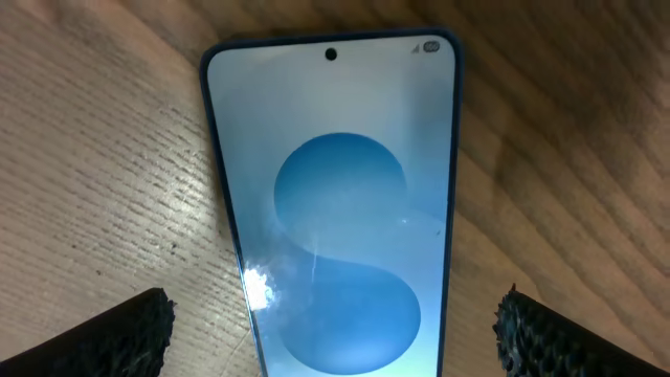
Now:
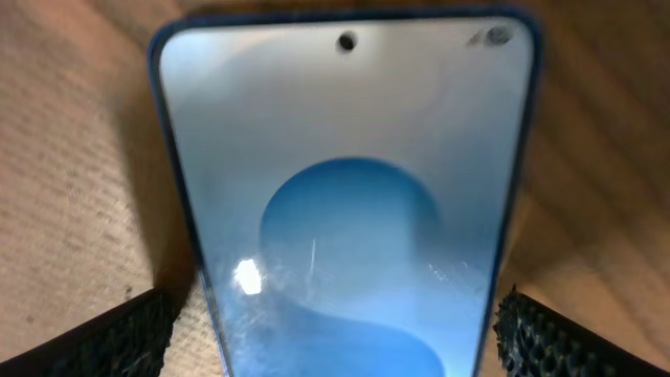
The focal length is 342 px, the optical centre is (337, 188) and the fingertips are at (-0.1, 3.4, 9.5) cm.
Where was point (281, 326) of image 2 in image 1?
[292, 270]
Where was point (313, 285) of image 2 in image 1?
[316, 232]
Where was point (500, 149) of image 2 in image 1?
[439, 125]
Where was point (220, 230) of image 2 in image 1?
[246, 193]
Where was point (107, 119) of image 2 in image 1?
[165, 114]
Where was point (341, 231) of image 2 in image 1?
[332, 191]
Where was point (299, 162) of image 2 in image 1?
[302, 138]
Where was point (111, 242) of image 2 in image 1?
[163, 206]
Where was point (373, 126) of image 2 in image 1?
[350, 112]
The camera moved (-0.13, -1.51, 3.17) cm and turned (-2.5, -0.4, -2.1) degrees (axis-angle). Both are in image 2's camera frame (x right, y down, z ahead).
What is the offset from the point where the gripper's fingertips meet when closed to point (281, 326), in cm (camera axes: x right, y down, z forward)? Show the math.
Match in image 1: (292, 270)
Lens distortion: small
Without the rotation = (292, 270) rotated by (2.5, 0.4, 2.1) degrees = (292, 253)
Shift in y = 253 - 326 = -73 px
Pixels from centre = 253 - 188 = 65 px
Depth = (focal length × move down - pixels from centre × move ahead) / shift = (342 × (-1.51) - 65 × 3.17) / (-73) = (-516.42 - 206.05) / (-73) = -722.47 / (-73) = 9.9 cm
Right of the camera = (x - centre x) × depth / focal length = (281 - 337) × 9.9 / 342 = -1.6 cm
Down from the camera = (y - centre y) × depth / focal length = (326 - 188) × 9.9 / 342 = 4.0 cm
Offset = (right, down, depth) - fingertips = (-1.6, 4.0, 9.9) - (-0.1, 3.4, 9.5) = (-1.5, 0.6, 0.4) cm
Between the fingers? yes
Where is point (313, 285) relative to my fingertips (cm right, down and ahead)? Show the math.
Match in image 1: (316, 232)
Lens distortion: small
Without the rotation = (316, 232) rotated by (2.5, 0.4, 2.1) degrees = (317, 216)
Shift in y = 216 - 285 = -69 px
Pixels from centre = 216 - 188 = 28 px
Depth = (focal length × move down - pixels from centre × move ahead) / shift = (342 × (-1.51) - 28 × 3.17) / (-69) = (-516.42 - 88.76) / (-69) = -605.18 / (-69) = 8.8 cm
Right of the camera = (x - centre x) × depth / focal length = (313 - 337) × 8.8 / 342 = -0.6 cm
Down from the camera = (y - centre y) × depth / focal length = (285 - 188) × 8.8 / 342 = 2.5 cm
Offset = (right, down, depth) - fingertips = (-0.6, 2.5, 8.8) - (-0.1, 3.4, 9.5) = (-0.5, -0.9, -0.7) cm
Between the fingers? maybe
